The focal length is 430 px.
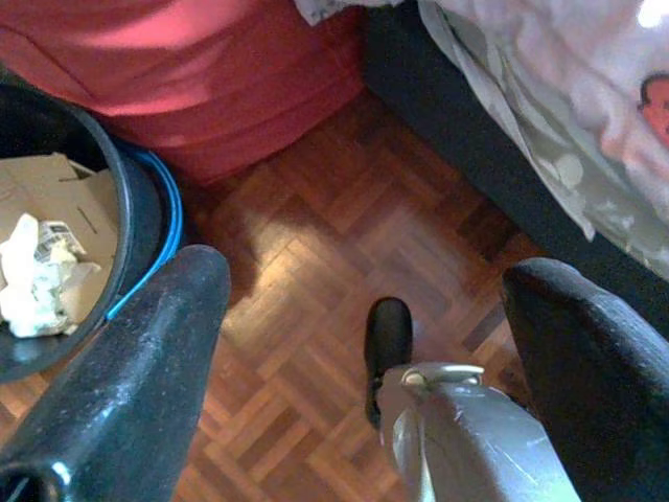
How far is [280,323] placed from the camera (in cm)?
65.5

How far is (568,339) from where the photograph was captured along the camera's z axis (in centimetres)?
7.4

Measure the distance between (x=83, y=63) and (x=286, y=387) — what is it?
49.4 cm

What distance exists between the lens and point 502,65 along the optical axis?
0.358 meters

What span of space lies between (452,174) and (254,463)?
0.540 m

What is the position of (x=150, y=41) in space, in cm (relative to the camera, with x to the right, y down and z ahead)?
(-15.1, -16.9, 33.8)

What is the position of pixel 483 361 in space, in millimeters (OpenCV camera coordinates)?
(224, 169, 637)

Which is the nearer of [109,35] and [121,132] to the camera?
[109,35]

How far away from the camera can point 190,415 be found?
2.95 inches

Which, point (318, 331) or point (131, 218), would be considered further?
point (318, 331)

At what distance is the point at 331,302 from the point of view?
654mm

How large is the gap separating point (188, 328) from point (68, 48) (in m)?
0.345

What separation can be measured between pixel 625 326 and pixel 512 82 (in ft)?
1.153

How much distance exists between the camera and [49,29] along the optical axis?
29.3 centimetres

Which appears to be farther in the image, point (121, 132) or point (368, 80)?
point (368, 80)

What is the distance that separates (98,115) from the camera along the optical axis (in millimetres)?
411

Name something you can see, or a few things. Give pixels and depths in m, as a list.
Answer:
- black bin (145, 208): 0.427 m
- parquet floor (315, 241): 0.662 m

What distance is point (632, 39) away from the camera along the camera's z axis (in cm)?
25.3
